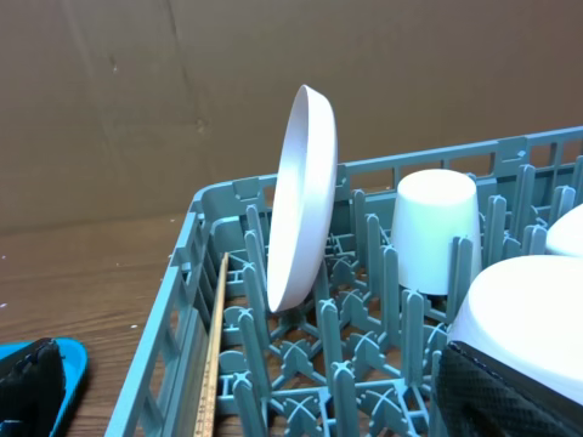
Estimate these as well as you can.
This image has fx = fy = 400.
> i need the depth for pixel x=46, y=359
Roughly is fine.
Depth: 8cm.
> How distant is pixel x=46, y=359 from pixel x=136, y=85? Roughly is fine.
~55cm
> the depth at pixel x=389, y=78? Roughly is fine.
56cm or so.
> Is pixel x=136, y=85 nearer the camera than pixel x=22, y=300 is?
No.
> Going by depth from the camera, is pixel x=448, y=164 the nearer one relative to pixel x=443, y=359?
No.
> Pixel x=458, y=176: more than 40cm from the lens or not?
No.
